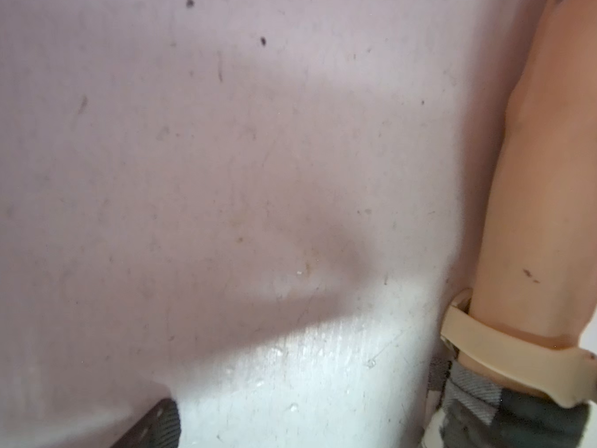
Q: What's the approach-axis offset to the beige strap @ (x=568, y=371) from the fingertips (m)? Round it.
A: 0.02 m
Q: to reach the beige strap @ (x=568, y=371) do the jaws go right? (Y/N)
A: Y
